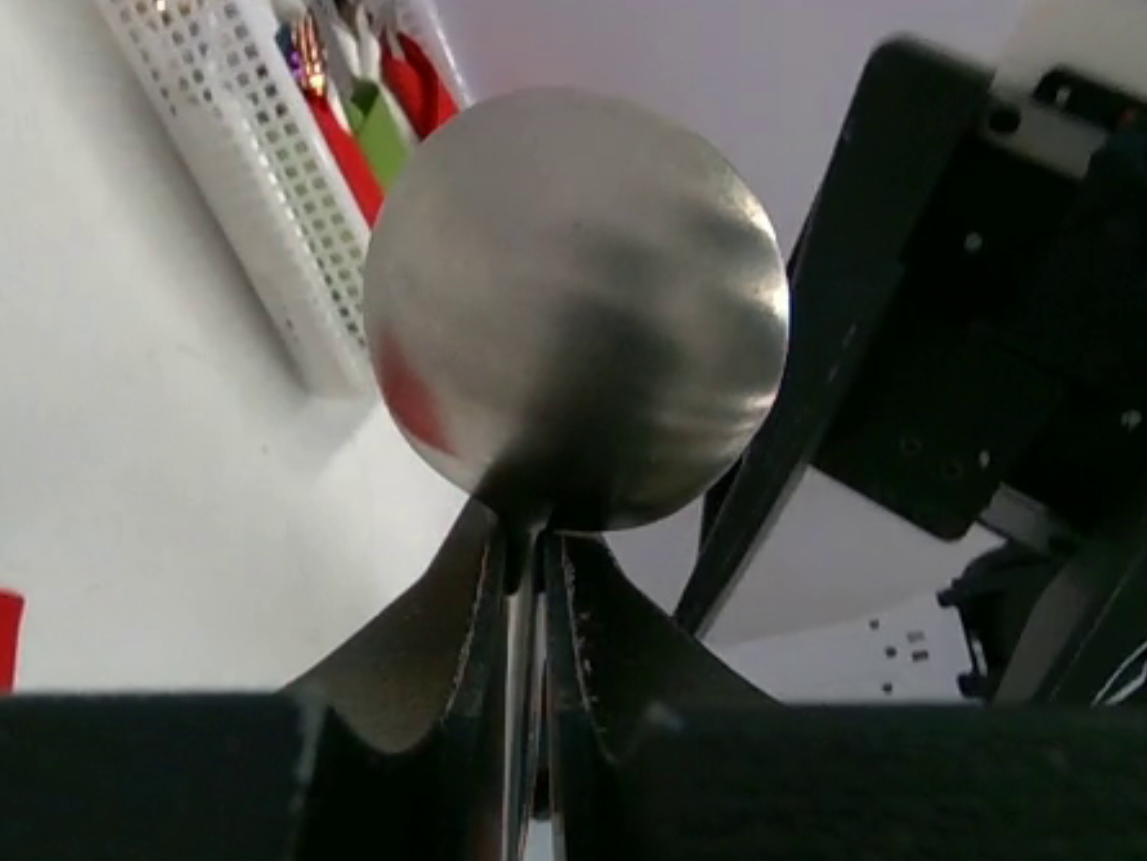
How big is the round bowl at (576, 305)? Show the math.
True size ~ 5.0 cm
Edge pixels: (534, 518), (618, 99)
Size in the image = sqrt((618 - 534)**2 + (518 - 99)**2) = 427 px
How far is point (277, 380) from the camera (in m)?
0.610
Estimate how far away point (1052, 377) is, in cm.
20.8
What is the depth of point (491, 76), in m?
0.748
